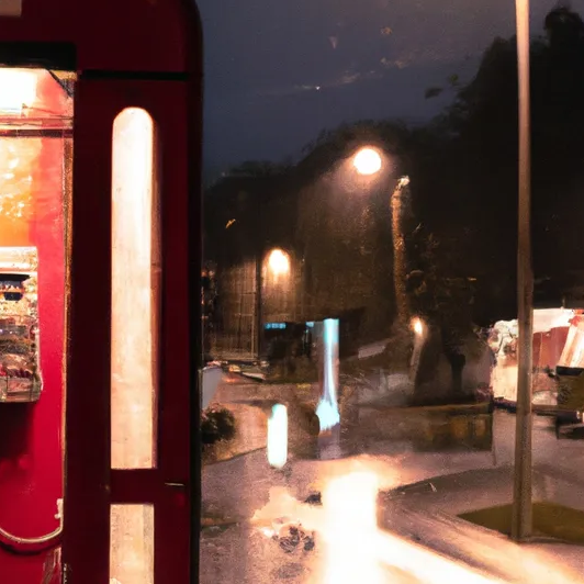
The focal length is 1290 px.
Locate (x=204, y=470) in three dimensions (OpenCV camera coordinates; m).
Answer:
(-1.34, 2.73, 19.63)

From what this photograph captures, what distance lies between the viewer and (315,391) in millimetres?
37789

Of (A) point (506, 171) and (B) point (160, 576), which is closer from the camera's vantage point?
(B) point (160, 576)

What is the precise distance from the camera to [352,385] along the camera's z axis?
126ft

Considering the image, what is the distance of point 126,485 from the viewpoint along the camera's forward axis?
4017 mm

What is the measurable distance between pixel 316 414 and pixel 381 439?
5.67m

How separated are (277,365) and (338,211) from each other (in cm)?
860

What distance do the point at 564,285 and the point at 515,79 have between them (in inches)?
401

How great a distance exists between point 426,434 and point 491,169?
21.9 metres

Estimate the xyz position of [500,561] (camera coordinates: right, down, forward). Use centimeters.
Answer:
(207, 268, 1281)

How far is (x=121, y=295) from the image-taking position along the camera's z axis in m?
4.12

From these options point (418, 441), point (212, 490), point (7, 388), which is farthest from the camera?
point (418, 441)

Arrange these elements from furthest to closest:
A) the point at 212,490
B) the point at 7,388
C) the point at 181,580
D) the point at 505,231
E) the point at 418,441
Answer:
the point at 505,231
the point at 418,441
the point at 212,490
the point at 7,388
the point at 181,580

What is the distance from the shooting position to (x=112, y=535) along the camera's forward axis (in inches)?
160

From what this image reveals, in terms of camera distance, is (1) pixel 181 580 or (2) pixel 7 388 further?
(2) pixel 7 388

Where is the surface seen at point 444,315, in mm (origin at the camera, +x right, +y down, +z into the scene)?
(4650, 731, 39670)

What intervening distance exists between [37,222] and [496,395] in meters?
29.9

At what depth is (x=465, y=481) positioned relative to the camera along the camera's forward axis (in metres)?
19.0

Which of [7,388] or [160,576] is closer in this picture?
[160,576]

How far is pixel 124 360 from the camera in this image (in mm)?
4116

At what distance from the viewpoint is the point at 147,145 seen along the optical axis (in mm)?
4103

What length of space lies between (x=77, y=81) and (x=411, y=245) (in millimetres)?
38064

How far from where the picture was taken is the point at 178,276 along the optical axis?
13.2 ft
